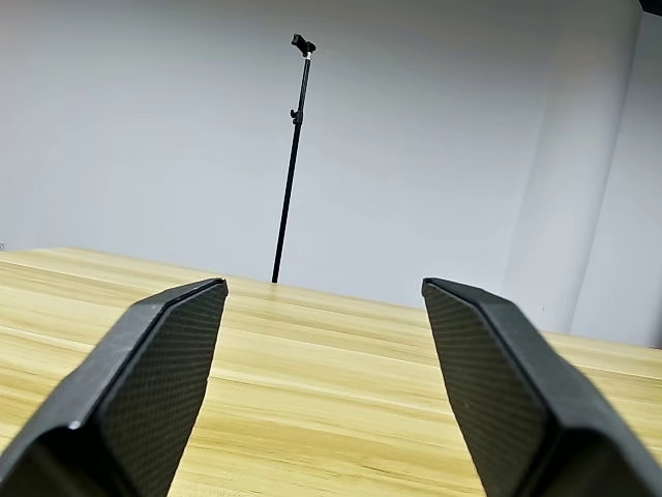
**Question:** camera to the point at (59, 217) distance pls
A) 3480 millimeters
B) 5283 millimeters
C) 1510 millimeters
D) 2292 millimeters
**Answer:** C)

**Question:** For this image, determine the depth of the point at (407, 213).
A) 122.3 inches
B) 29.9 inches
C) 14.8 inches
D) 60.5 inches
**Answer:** D)

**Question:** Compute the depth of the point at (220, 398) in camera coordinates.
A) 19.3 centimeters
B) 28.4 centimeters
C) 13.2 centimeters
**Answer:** B)

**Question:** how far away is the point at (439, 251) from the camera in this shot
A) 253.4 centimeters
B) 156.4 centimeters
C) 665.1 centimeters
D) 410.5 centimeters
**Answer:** B)

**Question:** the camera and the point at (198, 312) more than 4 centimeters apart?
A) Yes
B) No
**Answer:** A)

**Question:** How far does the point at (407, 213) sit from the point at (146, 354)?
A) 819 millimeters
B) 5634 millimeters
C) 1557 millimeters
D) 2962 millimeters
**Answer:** C)

